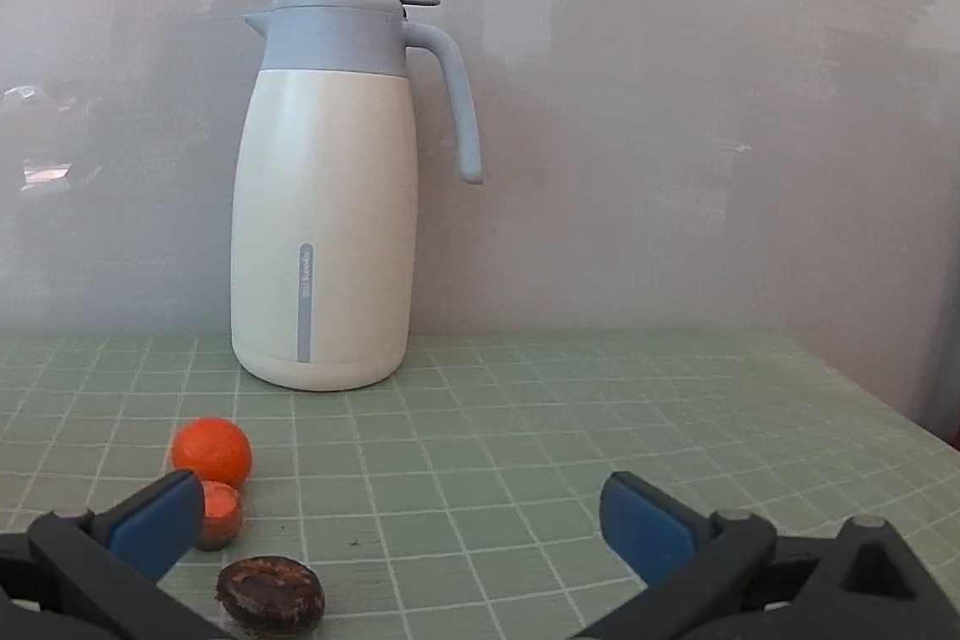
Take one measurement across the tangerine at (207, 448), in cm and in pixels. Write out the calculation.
Actual size ~ 4.0 cm
Endpoints: (173, 439), (252, 460)
Size in pixels = sqrt((252 - 173)**2 + (460 - 439)**2) = 82 px
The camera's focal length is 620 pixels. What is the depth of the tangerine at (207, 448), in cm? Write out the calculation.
Distance from the camera = focal length * actual size / size in pixels = 620 * 4.0 / 82 = 30.2 cm
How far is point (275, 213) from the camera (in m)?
0.377
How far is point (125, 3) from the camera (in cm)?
41.3
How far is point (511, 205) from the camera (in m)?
0.519
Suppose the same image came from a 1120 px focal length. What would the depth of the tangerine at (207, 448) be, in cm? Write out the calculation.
Distance from the camera = focal length * actual size / size in pixels = 1120 * 4.0 / 82 = 54.6 cm
